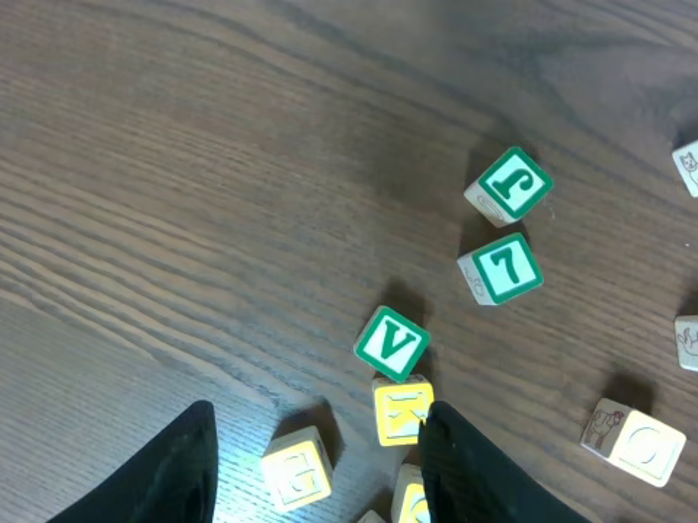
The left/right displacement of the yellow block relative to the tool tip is 2 inches to the right.
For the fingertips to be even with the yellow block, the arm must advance 5 inches.
